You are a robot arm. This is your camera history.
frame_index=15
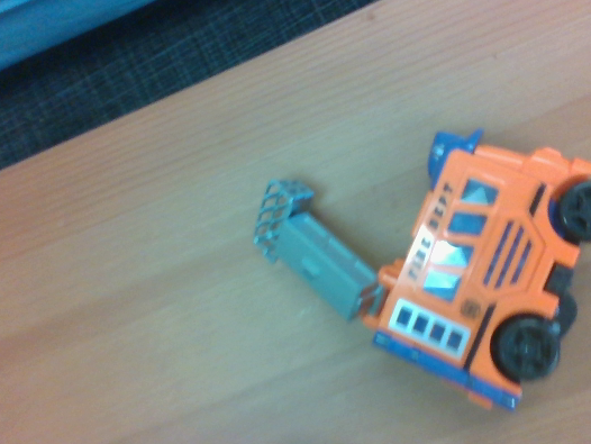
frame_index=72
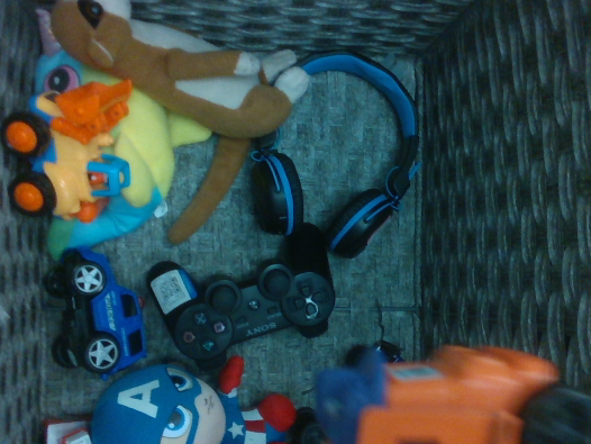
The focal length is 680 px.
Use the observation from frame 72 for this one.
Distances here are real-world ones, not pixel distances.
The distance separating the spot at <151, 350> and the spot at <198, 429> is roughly 42 mm.
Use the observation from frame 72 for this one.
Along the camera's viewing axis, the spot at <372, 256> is 290 mm out.
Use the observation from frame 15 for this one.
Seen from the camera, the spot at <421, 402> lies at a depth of 269 mm.
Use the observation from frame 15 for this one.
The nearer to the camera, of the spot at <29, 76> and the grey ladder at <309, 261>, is the grey ladder at <309, 261>.
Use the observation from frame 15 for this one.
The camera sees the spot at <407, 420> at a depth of 269 mm.
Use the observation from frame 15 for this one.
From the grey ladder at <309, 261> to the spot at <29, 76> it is 708 mm.
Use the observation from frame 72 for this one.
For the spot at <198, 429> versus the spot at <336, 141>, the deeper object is the spot at <336, 141>.
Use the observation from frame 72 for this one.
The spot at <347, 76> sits 286 mm from the camera.
